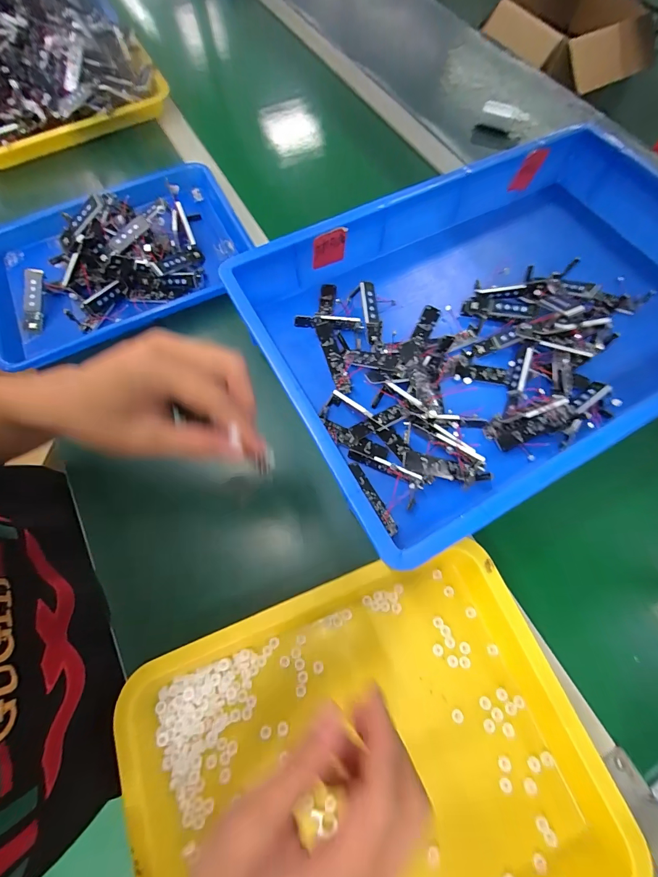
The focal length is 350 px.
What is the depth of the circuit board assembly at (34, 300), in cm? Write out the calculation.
Edge pixels: (33, 268), (33, 332)
Physical size: about 8.0 cm
Size in pixels = 332 - 268 = 64 px
Distance = focal length * physical size / size in pixels = 350 * 8.0 / 64 = 43.8 cm
